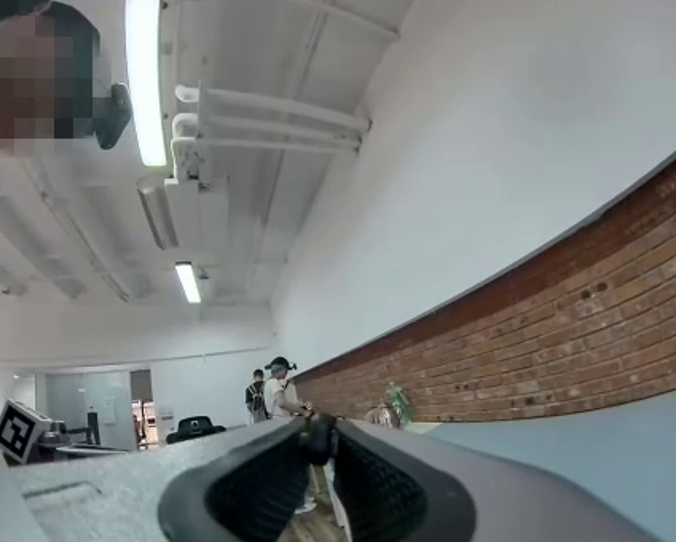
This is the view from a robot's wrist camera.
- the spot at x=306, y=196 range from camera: 2657 millimetres
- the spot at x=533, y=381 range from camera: 851 millimetres
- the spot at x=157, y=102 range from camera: 1183 millimetres
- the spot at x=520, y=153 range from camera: 813 millimetres
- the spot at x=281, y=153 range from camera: 2126 millimetres
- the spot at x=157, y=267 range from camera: 3212 millimetres
